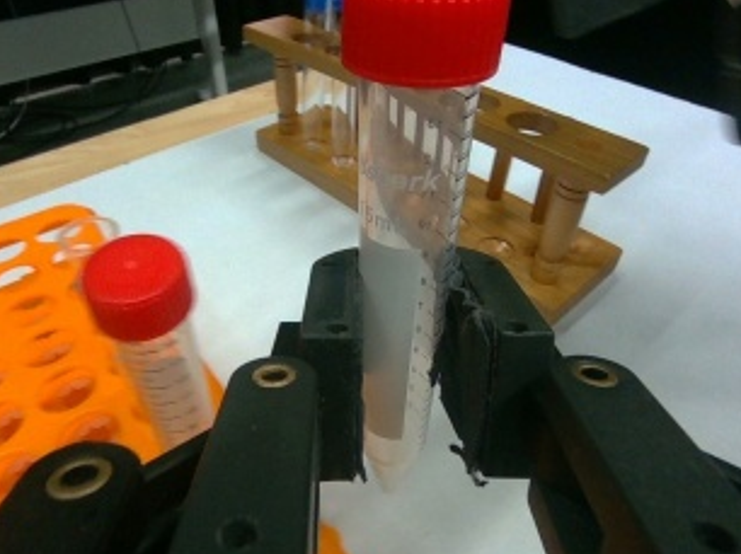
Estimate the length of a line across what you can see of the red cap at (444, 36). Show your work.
Real span ≈ 1.8 cm
Edge pixels: (342, 36), (504, 36)
Span in the image = 504 - 342 = 162 px
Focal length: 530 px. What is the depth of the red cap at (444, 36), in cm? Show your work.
Distance = focal length × real span / span in the image = 530 × 1.8 / 162 = 5.9 cm
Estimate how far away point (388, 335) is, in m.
0.084
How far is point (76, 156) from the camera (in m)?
0.416
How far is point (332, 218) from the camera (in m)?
0.319
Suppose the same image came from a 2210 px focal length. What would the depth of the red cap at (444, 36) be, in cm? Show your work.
Distance = focal length × real span / span in the image = 2210 × 1.8 / 162 = 24.6 cm
